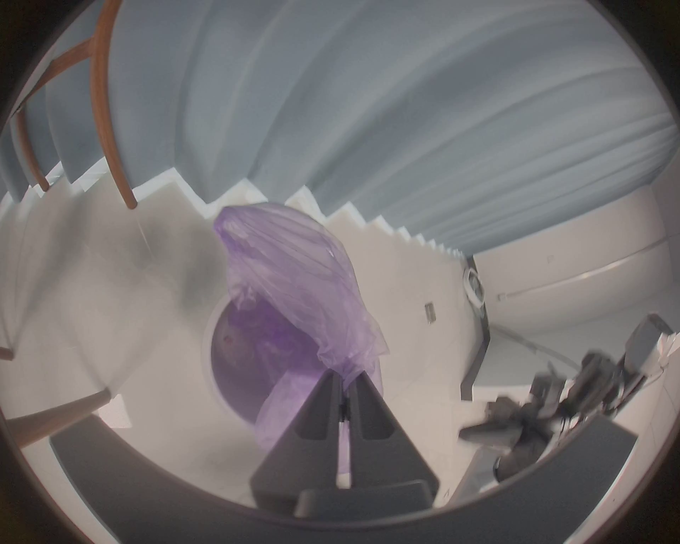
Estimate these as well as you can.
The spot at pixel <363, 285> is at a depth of 667 mm.
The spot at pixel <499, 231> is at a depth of 1092 mm.
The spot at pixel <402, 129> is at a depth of 322 mm.
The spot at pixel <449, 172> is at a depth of 453 mm.
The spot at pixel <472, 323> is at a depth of 1487 mm.
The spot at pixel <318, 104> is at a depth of 237 mm.
